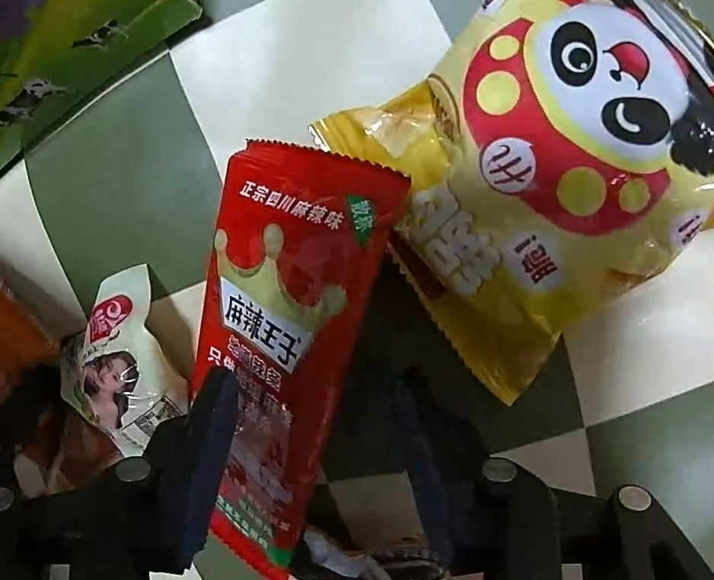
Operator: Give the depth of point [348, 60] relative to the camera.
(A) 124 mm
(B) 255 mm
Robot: (A) 124 mm
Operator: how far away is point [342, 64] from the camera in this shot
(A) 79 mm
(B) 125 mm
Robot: (B) 125 mm
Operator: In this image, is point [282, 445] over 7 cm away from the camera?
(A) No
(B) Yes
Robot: (B) Yes
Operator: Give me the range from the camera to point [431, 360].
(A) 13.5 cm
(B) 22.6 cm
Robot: (A) 13.5 cm
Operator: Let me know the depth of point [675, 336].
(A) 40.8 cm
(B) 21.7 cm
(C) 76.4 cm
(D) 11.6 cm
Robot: (D) 11.6 cm
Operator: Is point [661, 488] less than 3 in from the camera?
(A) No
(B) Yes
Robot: (A) No
